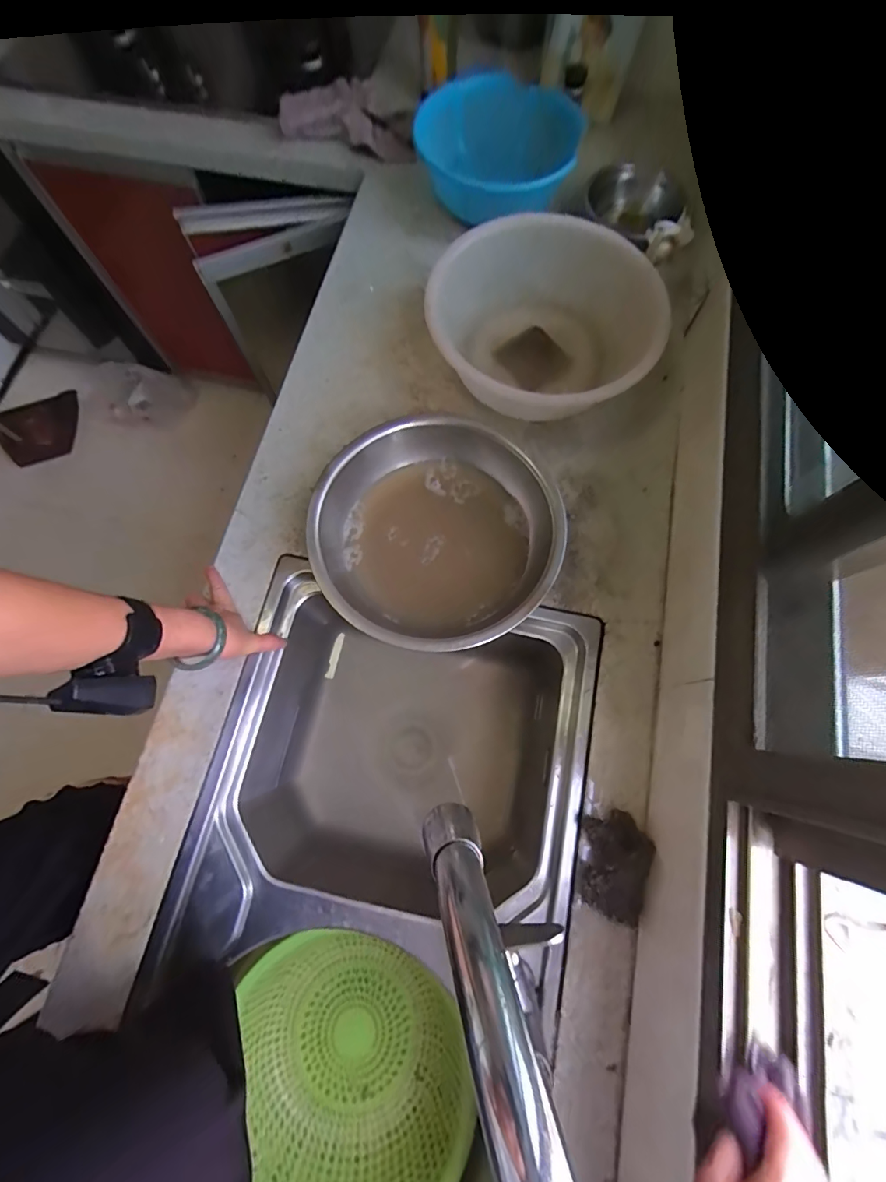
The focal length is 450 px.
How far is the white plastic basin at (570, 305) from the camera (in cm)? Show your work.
Opposite edges: (424, 317), (671, 317)
Actual span ≈ 35.1 cm
Span in pixels = 671 - 424 = 247 px
Distance from the camera = focal length · actual span / span in pixels = 450 · 35.1 / 247 = 63.9 cm
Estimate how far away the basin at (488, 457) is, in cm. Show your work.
Opposite edges: (306, 533), (566, 533)
Actual span ≈ 32.6 cm
Span in pixels = 566 - 306 = 260 px
Distance from the camera = focal length · actual span / span in pixels = 450 · 32.6 / 260 = 56.4 cm
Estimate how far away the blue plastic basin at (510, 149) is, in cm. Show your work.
Opposite edges: (412, 133), (585, 133)
Actual span ≈ 29.9 cm
Span in pixels = 585 - 412 = 173 px
Distance from the camera = focal length · actual span / span in pixels = 450 · 29.9 / 173 = 77.8 cm
